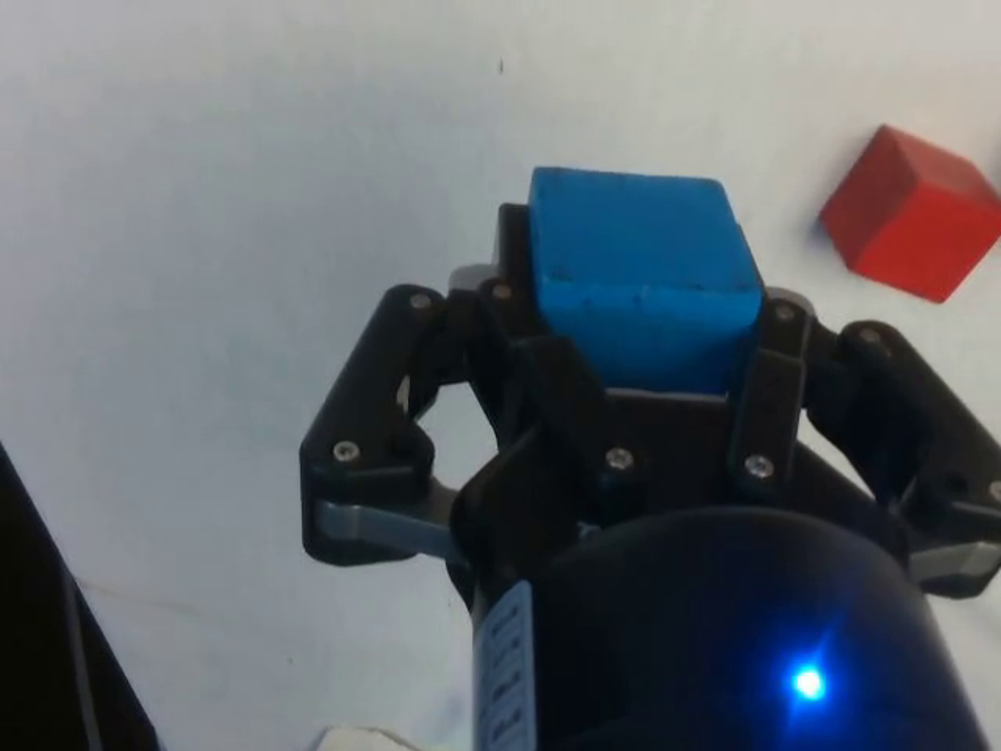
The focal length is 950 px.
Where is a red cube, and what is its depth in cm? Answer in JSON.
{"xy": [914, 233], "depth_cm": 39.7}
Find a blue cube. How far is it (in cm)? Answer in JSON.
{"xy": [642, 269], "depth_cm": 18.2}
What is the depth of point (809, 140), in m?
0.42
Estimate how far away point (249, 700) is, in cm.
72.3
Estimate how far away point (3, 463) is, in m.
0.56
